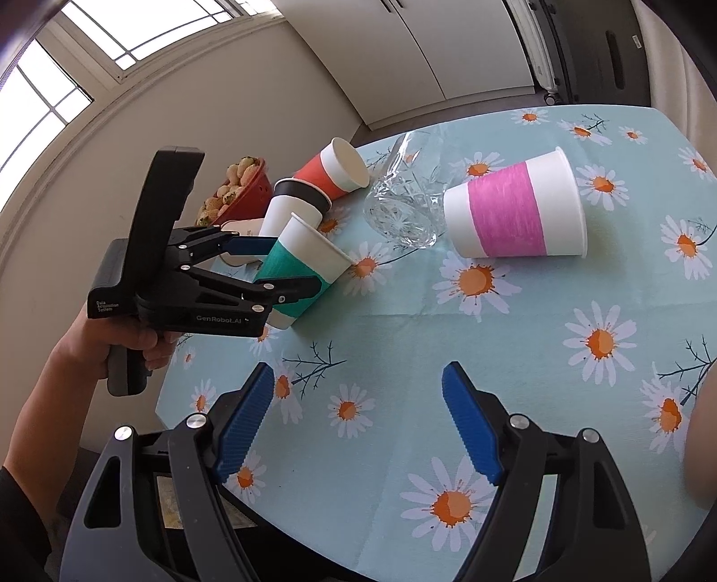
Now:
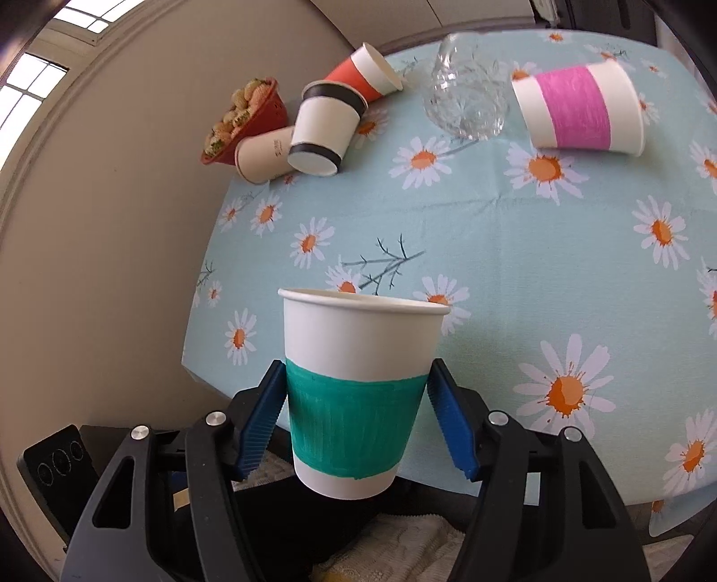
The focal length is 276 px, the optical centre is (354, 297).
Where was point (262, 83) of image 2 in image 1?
[253, 161]
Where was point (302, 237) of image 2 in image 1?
hidden
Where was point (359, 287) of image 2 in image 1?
[291, 382]
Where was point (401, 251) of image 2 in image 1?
[328, 357]
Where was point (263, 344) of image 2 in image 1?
hidden
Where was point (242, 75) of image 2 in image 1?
[250, 140]
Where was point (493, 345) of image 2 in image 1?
[388, 453]
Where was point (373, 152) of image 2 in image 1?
hidden
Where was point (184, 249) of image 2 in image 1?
hidden
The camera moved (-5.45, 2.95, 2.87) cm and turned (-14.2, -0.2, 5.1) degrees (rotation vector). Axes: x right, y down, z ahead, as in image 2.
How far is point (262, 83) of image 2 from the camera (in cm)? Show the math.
In image 1: (253, 161)
Lens distortion: too large to triangulate
Depth by eye ≈ 34.2 cm
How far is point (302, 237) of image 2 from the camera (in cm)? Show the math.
In image 1: hidden, so can't triangulate
Depth by eye ≈ 27.3 cm
